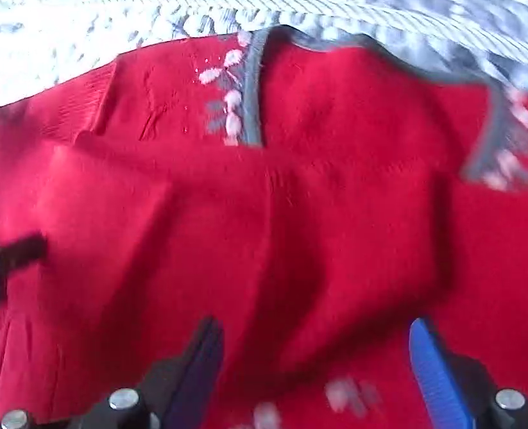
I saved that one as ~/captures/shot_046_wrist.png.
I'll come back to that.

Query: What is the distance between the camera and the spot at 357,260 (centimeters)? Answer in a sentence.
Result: From the viewpoint of this photo, the spot at 357,260 is 17.7 centimeters away.
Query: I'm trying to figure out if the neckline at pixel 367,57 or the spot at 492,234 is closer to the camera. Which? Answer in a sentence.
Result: The neckline at pixel 367,57 and the spot at 492,234 differ in depth, and the closer of them is the spot at 492,234.
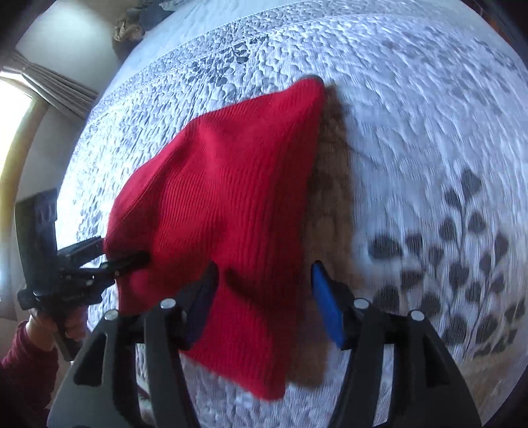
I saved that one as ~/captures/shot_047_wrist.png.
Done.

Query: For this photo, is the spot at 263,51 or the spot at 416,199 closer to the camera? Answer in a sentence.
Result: Comparing the spot at 263,51 and the spot at 416,199, the smaller distance from the camera belongs to the spot at 416,199.
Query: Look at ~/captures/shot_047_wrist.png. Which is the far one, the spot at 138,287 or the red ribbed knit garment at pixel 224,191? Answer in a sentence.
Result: As for the spot at 138,287 and the red ribbed knit garment at pixel 224,191, the farther away is the spot at 138,287.
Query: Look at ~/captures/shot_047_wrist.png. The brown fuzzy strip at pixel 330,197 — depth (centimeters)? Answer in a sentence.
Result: The scene depth at the brown fuzzy strip at pixel 330,197 is 15.6 centimeters.
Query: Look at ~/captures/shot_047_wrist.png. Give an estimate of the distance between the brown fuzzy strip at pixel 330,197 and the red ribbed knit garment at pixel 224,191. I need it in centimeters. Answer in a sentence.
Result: The vector from the brown fuzzy strip at pixel 330,197 to the red ribbed knit garment at pixel 224,191 has a length of 8.2 centimeters.
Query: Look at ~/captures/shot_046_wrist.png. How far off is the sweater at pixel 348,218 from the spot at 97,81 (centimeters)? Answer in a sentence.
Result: As the crow flies, the spot at 97,81 to the sweater at pixel 348,218 is 20.9 centimeters.
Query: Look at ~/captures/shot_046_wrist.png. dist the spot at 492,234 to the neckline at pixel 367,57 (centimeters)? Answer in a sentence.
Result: The 3D distance between the spot at 492,234 and the neckline at pixel 367,57 comes to 12.0 centimeters.
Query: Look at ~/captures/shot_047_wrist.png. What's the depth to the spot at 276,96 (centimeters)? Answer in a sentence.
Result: Looking through the camera, the spot at 276,96 is about 18.4 centimeters away.
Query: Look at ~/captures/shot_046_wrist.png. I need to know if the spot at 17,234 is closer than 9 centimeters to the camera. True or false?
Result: False
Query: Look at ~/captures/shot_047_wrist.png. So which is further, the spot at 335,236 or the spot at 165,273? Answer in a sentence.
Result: When the spot at 335,236 and the spot at 165,273 are compared by camera distance, the farther is the spot at 165,273.
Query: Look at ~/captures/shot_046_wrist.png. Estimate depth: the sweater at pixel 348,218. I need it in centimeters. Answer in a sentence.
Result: The z-distance from the camera to the sweater at pixel 348,218 is 18.6 centimeters.
